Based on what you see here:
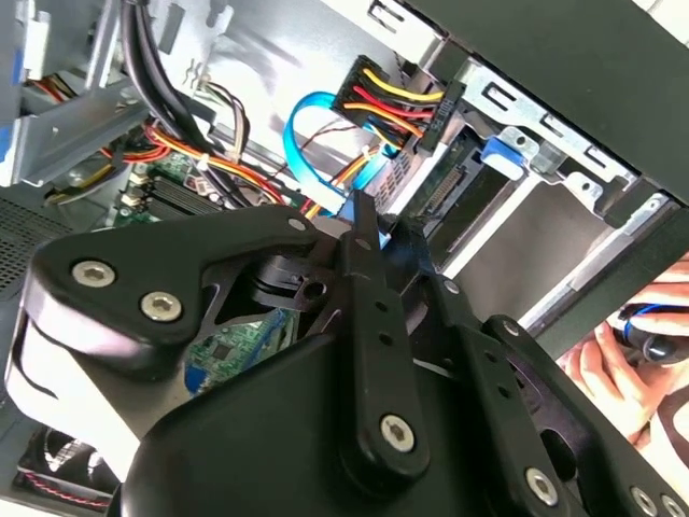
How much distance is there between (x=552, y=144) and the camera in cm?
17.0

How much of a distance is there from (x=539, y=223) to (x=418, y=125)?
14.1 cm

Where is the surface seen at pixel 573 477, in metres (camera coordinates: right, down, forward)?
(0.048, 0.046, 0.087)

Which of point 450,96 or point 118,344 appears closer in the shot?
point 118,344

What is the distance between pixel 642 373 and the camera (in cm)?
43.1

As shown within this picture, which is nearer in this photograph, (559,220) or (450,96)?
(450,96)

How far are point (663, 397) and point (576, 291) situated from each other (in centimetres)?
34.5

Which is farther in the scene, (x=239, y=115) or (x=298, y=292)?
(x=239, y=115)

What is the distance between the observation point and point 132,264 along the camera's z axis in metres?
0.076

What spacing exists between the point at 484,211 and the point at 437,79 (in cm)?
6.7

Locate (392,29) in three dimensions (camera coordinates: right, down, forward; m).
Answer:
(0.016, -0.073, 0.136)

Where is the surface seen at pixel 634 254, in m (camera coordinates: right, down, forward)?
(0.119, -0.001, 0.173)

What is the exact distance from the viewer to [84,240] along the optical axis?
0.075 meters

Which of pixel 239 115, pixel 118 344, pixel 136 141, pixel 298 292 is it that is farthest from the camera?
pixel 136 141

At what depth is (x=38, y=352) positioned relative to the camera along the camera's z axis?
0.073 m

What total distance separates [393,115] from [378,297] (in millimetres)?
80

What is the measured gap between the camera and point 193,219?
9.5 centimetres

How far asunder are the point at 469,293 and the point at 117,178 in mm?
286

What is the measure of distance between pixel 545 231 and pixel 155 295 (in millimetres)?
226

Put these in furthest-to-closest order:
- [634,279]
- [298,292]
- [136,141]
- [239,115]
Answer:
[136,141] → [239,115] → [634,279] → [298,292]

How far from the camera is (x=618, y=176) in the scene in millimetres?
165

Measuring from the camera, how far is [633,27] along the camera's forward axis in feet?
0.428

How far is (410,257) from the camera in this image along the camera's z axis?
0.461 feet
